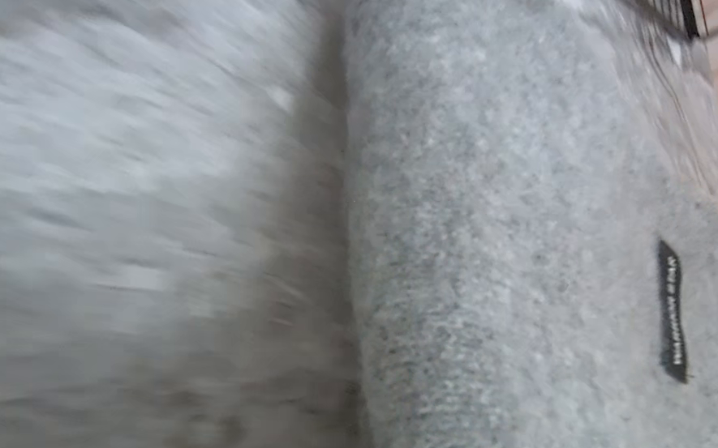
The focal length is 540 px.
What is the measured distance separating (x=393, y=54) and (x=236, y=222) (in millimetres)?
52

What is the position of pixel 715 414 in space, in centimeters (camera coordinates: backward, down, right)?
(-17.7, 6.6, 13.3)

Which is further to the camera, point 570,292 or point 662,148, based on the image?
point 662,148

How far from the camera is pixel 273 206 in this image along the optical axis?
146mm

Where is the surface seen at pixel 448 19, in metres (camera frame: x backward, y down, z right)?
(-0.140, -0.046, 0.023)

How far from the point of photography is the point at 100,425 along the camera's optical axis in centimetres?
11.3

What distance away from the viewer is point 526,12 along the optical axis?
0.548 ft

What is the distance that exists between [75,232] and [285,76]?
0.065m

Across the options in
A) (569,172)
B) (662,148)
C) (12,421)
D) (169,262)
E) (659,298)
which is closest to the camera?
(12,421)

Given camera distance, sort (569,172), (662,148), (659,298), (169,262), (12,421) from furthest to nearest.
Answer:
1. (662,148)
2. (659,298)
3. (569,172)
4. (169,262)
5. (12,421)

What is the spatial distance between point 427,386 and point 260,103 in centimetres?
8.7

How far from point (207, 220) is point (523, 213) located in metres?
0.074

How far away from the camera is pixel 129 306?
0.122m

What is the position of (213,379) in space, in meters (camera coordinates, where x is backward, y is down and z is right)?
(-0.126, 0.033, -0.031)

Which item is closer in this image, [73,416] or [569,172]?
[73,416]

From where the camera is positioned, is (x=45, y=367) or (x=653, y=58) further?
(x=653, y=58)

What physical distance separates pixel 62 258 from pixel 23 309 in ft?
0.036

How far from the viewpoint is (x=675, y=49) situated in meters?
0.347

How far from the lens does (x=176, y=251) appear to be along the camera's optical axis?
130 mm

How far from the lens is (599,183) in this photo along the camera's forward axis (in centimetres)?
16.2

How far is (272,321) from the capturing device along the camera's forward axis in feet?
0.451

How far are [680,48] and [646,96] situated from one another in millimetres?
87

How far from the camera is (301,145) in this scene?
155mm
